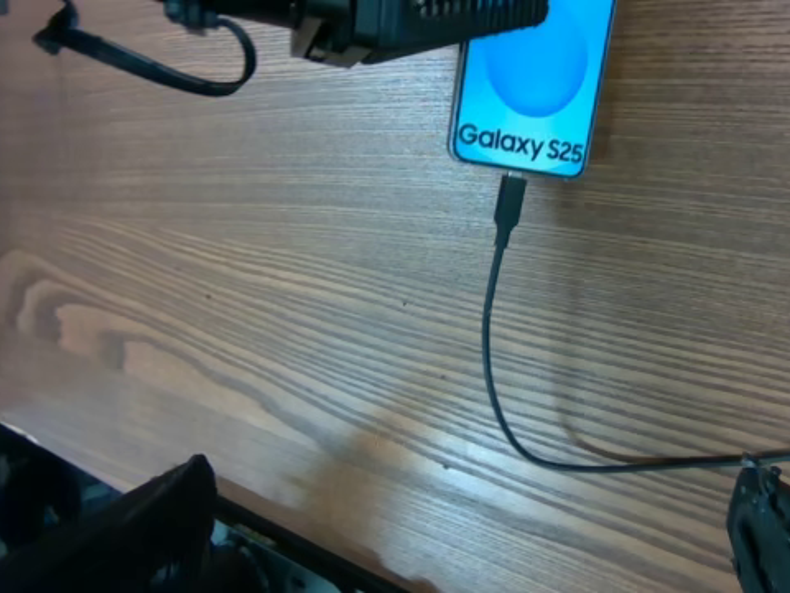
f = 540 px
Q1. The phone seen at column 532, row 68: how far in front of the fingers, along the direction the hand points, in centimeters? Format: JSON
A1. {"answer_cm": 19.0}

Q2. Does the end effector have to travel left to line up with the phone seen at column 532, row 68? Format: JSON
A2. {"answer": false}

